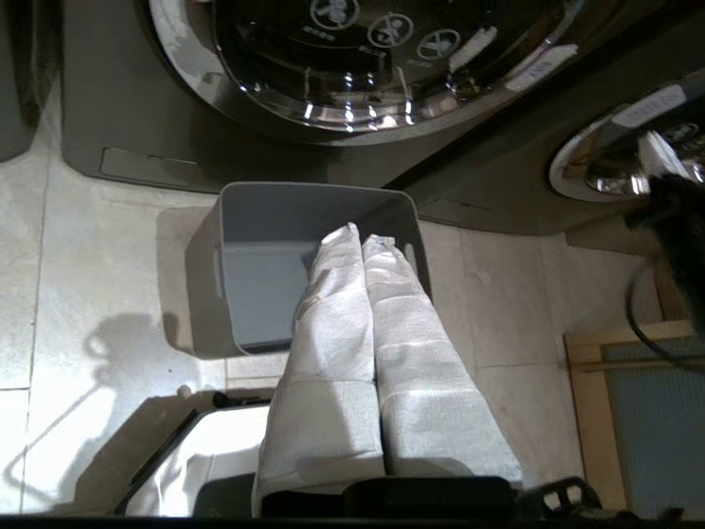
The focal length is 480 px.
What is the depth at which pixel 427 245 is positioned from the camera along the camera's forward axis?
1297 mm

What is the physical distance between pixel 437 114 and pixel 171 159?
1.525 feet

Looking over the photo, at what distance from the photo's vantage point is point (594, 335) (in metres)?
1.427

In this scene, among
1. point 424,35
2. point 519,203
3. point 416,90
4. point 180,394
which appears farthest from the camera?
point 519,203

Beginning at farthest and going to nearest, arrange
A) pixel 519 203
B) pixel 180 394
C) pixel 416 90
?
1. pixel 519 203
2. pixel 180 394
3. pixel 416 90

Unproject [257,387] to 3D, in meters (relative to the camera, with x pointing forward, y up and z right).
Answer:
(0.962, -0.250, -0.195)

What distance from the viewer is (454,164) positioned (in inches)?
40.35

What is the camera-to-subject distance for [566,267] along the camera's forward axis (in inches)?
63.32

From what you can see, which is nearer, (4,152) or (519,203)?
(4,152)

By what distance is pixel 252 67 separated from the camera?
61.3 centimetres

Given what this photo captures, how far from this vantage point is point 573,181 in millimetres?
1059

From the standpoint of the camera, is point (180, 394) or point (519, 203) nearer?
point (180, 394)

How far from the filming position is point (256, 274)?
1030 millimetres

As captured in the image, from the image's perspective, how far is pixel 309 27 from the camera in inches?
22.28

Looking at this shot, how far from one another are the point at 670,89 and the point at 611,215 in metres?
0.728

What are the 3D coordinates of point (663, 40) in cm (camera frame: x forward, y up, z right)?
(66.7, 29.9, 41.3)

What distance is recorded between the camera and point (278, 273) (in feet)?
3.470

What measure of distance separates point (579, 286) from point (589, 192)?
0.577 m

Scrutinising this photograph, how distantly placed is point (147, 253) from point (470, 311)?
33.29 inches

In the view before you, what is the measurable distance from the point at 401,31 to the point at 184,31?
0.259 m

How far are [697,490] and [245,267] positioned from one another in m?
1.207

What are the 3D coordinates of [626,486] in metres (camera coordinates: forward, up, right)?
(1.329, -0.600, 0.737)

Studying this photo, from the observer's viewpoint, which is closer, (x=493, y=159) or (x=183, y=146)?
(x=183, y=146)
